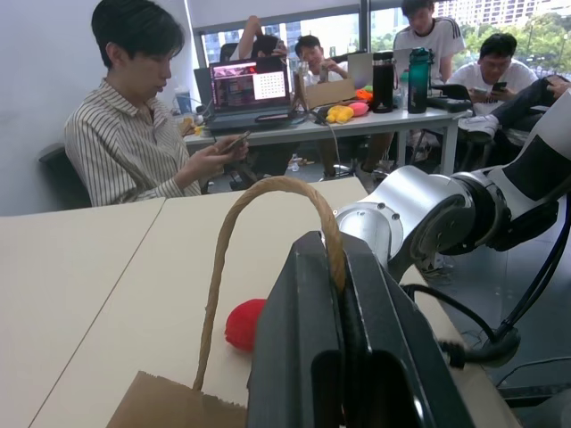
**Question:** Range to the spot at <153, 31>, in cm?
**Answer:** That's 82.0 cm.

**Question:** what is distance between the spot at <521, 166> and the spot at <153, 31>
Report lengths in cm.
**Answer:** Close to 82.8 cm.

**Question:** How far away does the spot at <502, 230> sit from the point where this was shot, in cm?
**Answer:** 29.8 cm from the camera.

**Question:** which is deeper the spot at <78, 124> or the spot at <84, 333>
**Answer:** That's the spot at <78, 124>.

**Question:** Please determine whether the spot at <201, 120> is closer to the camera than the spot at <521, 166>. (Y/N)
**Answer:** N.

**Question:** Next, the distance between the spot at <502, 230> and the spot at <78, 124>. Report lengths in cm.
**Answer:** approx 89.2 cm

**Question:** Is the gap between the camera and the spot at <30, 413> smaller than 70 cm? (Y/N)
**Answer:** Y.

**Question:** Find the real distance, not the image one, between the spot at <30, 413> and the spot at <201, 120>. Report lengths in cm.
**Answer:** About 116.7 cm.

